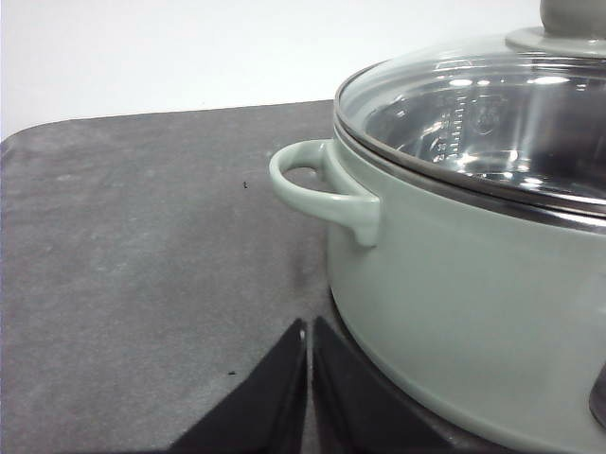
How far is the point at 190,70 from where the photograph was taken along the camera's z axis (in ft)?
2.199

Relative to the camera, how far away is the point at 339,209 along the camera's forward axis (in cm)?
18.4

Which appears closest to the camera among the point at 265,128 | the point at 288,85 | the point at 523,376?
the point at 523,376

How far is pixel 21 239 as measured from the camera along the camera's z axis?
1.307 feet

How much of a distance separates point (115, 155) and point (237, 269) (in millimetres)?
313

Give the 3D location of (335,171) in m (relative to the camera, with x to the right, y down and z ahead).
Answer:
(0.010, -0.027, 0.210)

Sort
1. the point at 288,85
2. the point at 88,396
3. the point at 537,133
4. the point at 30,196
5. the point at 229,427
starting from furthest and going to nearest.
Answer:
the point at 288,85, the point at 30,196, the point at 537,133, the point at 88,396, the point at 229,427

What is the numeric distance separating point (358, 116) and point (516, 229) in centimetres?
12.5

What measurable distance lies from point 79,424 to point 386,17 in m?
0.660

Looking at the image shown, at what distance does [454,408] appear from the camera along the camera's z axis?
0.657 ft

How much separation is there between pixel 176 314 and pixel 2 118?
0.573 meters

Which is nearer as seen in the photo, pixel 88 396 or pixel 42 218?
pixel 88 396

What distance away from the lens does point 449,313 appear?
0.175m

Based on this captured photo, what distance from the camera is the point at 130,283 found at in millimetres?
338

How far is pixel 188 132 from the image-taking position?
0.622 meters

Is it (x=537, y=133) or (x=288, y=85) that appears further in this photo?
(x=288, y=85)

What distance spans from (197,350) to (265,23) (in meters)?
0.537

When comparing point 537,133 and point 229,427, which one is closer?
point 229,427

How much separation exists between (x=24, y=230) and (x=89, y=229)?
6.4cm

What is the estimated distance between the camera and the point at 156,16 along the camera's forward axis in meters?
0.626

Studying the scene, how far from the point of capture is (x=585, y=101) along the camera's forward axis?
308 mm

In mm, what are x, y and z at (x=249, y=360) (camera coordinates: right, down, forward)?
(-41, 84, 269)

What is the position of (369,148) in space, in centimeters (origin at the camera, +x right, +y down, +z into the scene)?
(2.4, -3.4, 18.6)
